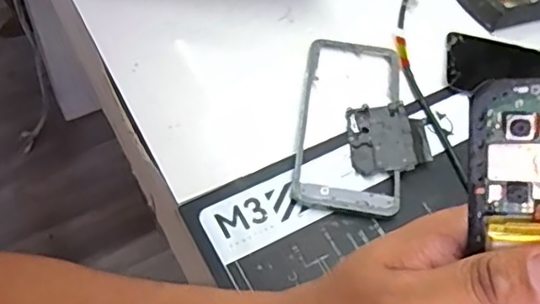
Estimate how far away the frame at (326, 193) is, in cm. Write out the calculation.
Endpoints: (359, 43), (342, 212)
Real size ≈ 13.3 cm
Size in pixels = sqrt((359 - 342)^2 + (212 - 43)^2) = 170 px
Focal length ≈ 590 px
Depth = focal length * real size / size in pixels = 590 * 13.3 / 170 = 46.2 cm
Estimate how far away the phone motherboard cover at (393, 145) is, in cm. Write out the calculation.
Endpoints: (348, 141), (428, 141)
Real size ≈ 6.1 cm
Size in pixels = 428 - 348 = 80 px
Depth = focal length * real size / size in pixels = 590 * 6.1 / 80 = 45.0 cm
